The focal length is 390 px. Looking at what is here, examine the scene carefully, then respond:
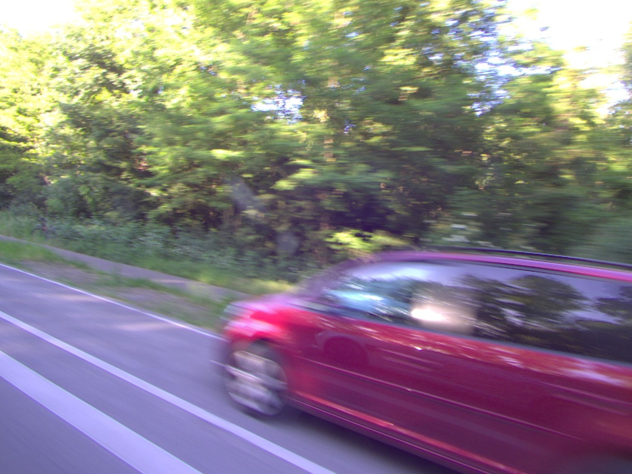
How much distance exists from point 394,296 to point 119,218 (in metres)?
15.6

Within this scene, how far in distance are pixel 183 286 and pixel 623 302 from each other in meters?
10.5

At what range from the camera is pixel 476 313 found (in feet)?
9.96

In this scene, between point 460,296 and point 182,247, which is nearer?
point 460,296

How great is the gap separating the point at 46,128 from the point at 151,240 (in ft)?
38.8

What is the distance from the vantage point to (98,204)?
19.7 metres

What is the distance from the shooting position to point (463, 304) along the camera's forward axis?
9.13 ft

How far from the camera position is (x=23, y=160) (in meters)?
24.7

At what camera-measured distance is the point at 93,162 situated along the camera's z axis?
55.7 feet

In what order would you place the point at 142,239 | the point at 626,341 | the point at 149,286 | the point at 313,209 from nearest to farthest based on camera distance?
the point at 626,341
the point at 149,286
the point at 313,209
the point at 142,239

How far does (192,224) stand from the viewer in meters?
16.8

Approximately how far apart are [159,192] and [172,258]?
5041mm

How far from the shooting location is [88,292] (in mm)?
8175

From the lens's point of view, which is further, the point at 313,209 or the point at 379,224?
the point at 379,224

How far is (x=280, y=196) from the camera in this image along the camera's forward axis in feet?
46.1

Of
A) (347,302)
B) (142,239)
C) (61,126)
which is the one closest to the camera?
(347,302)

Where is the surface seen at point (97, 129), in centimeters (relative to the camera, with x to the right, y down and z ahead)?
(-960, -454, 1776)

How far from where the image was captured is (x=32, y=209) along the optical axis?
2434 centimetres

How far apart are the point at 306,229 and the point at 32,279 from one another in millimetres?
7405

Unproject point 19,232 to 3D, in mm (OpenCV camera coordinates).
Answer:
(-14265, -219, 19450)

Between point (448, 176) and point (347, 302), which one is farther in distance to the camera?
point (448, 176)

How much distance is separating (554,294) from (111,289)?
28.1 ft

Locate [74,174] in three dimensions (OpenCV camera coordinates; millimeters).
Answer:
(-11782, -2914, 19709)
